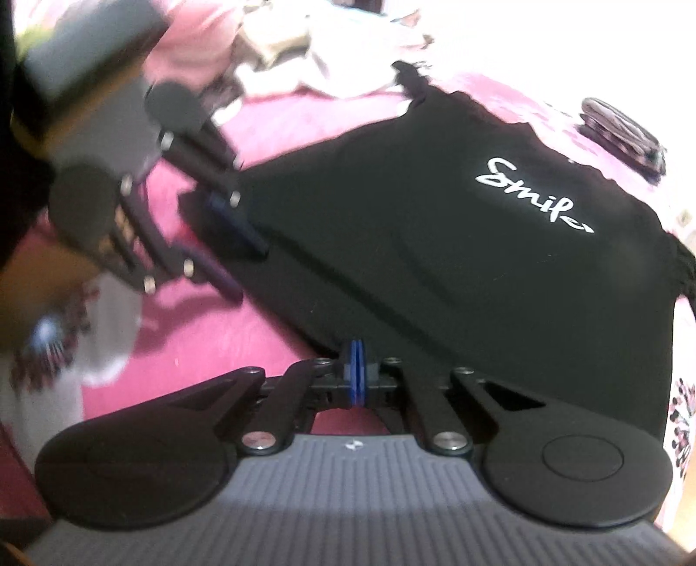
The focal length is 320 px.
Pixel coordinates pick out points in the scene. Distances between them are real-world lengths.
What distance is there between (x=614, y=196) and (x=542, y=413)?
48.9 cm

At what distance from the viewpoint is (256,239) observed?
24.2 cm

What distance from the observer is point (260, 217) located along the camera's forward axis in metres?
0.275

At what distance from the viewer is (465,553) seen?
0.033 meters

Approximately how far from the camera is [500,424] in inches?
2.43

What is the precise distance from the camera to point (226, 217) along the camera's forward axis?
0.726ft

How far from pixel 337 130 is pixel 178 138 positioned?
10.15 inches

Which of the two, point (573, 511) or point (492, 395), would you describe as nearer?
point (573, 511)

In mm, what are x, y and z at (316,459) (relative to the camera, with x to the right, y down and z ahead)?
(-7, 32, 55)

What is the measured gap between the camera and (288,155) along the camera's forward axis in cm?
33.9

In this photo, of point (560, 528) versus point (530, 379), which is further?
point (530, 379)

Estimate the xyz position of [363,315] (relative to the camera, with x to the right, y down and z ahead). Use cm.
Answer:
(0.6, 1.7, 22.0)

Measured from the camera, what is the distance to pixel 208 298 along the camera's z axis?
0.716 ft

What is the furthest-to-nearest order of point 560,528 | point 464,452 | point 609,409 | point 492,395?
point 609,409 > point 492,395 > point 464,452 > point 560,528

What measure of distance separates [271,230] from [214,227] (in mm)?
50

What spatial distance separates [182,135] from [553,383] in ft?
1.013

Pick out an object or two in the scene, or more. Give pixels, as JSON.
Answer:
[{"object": "T-shirt", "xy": [435, 270]}]

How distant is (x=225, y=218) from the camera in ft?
0.729
